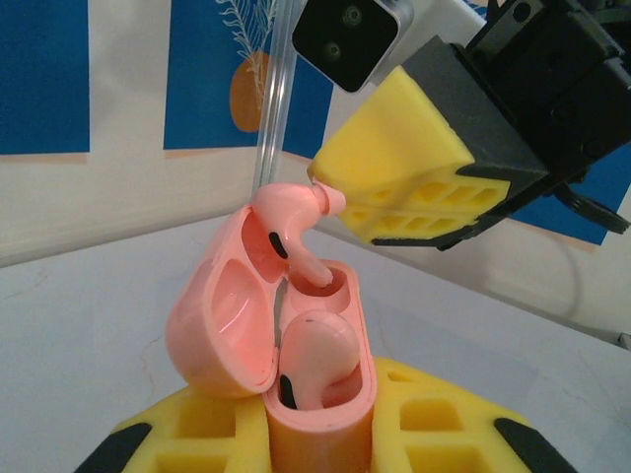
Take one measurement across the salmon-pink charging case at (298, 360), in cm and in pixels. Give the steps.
Actual span ≈ 3.8 cm
Edge pixels: (184, 289), (372, 406)
Span in pixels = sqrt((372 - 184)^2 + (406 - 289)^2) = 221 px
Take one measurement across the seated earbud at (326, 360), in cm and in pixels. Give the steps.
Actual span ≈ 1.5 cm
Edge pixels: (279, 360), (359, 360)
Span in pixels = 359 - 279 = 80 px
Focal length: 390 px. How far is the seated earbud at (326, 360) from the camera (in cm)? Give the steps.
Distance = focal length * actual span / span in pixels = 390 * 1.5 / 80 = 7.3 cm
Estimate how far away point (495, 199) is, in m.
0.124
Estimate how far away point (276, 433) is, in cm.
6.6
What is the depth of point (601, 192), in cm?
59.1
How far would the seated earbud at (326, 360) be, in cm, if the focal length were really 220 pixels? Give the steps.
Distance = focal length * actual span / span in pixels = 220 * 1.5 / 80 = 4.1 cm
